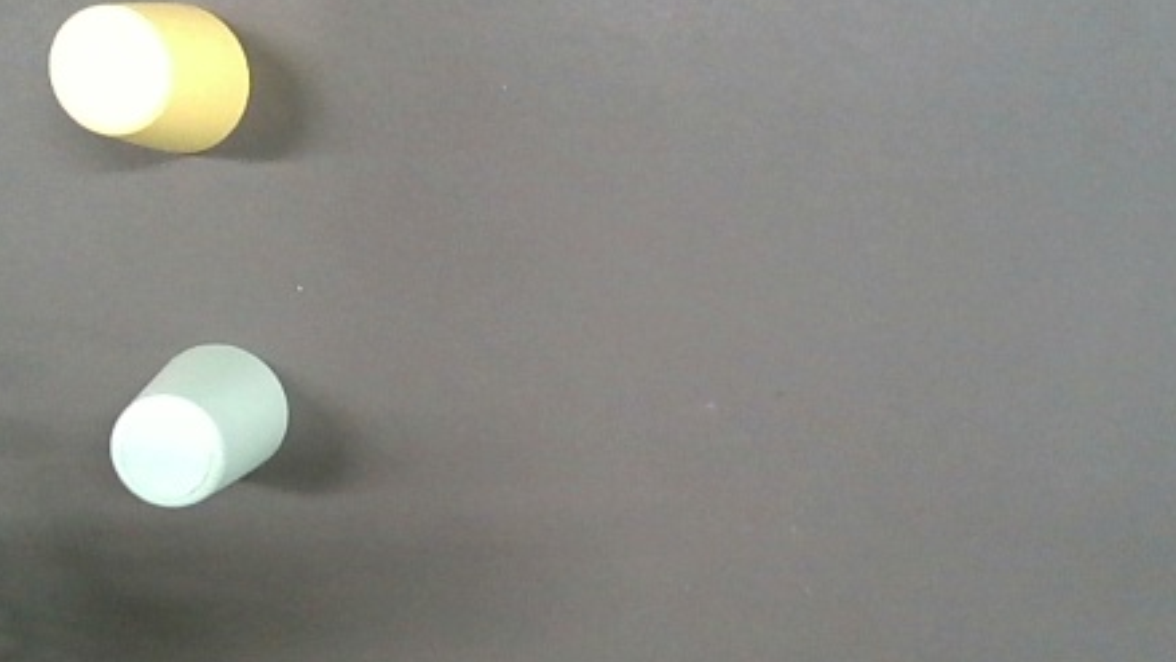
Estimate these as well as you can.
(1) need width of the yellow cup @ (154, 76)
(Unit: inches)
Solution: 2.5 in
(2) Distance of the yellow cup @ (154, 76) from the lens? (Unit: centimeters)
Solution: 46.1 cm
